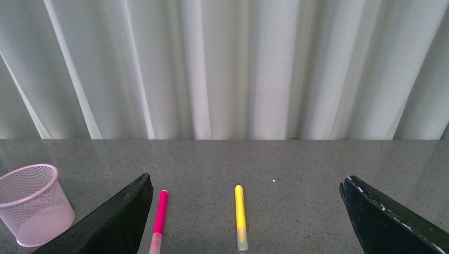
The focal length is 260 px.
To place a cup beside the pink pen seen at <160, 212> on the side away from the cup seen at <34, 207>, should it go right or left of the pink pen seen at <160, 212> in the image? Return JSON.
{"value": "right"}
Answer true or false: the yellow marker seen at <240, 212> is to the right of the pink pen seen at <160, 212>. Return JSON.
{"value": "true"}
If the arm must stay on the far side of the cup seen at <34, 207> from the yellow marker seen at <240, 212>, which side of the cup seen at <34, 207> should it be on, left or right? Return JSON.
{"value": "left"}
